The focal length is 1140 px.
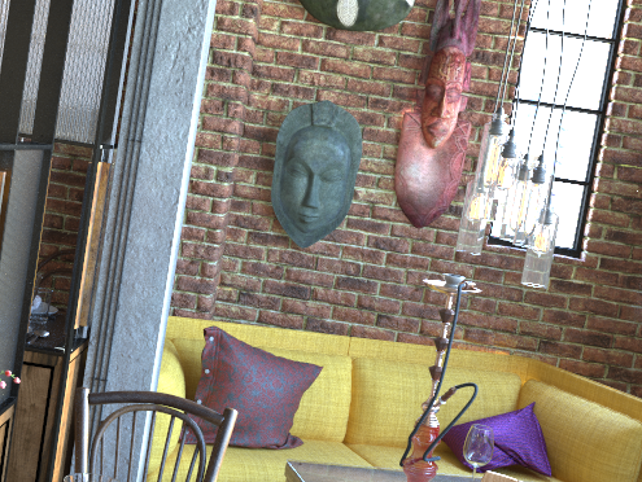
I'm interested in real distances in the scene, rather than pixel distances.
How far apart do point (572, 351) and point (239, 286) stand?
1463 millimetres

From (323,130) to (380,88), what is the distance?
0.31m

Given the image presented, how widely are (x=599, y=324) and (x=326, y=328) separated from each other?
1172mm

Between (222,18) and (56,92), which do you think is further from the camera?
(222,18)

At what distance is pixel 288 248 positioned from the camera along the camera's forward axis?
16.3 ft

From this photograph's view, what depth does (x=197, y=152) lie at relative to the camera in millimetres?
4564

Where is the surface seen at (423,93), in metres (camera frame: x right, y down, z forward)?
(0.43, -0.62, 4.85)

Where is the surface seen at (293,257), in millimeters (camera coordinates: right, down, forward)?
(-120, 70, 4951)

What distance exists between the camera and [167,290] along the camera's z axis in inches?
138

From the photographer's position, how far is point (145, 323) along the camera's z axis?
344 centimetres

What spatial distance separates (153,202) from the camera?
11.2ft

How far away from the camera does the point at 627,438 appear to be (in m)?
4.31

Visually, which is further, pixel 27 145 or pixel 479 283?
pixel 479 283

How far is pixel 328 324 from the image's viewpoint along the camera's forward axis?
4.98 m

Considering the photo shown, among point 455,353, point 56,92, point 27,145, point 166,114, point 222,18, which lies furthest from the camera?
point 455,353

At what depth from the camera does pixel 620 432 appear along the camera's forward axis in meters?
4.33

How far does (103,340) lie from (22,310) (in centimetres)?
85

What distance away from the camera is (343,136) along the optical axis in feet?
15.9

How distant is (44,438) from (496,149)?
1522 mm

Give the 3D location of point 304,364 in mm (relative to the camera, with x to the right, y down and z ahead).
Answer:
(-66, 478, 4415)

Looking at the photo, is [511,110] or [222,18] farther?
[511,110]

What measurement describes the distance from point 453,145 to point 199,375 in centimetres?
146

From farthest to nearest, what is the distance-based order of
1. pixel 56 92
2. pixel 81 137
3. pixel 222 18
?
pixel 222 18 > pixel 81 137 > pixel 56 92
